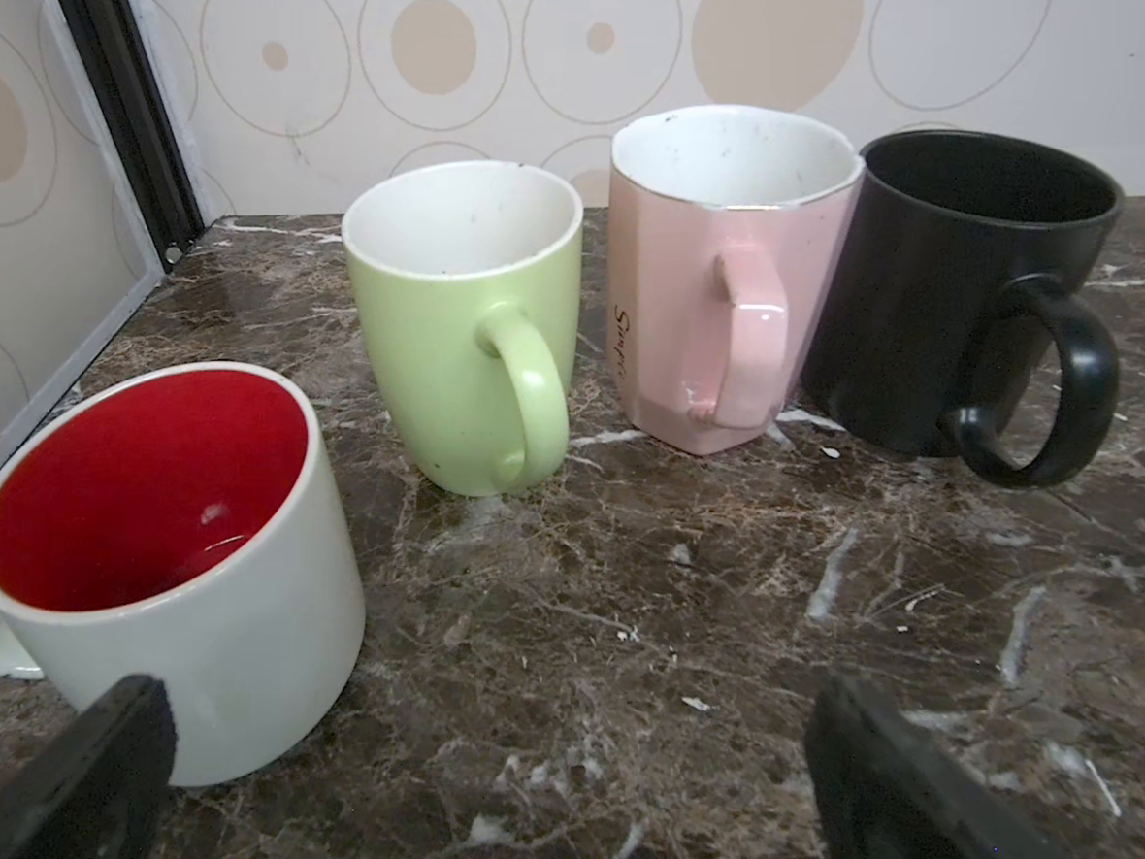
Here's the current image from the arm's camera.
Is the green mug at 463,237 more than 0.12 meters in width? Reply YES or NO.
NO
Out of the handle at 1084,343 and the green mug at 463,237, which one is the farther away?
green mug
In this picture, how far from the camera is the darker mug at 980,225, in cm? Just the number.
20.9
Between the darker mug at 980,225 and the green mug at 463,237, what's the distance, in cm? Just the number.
17.6
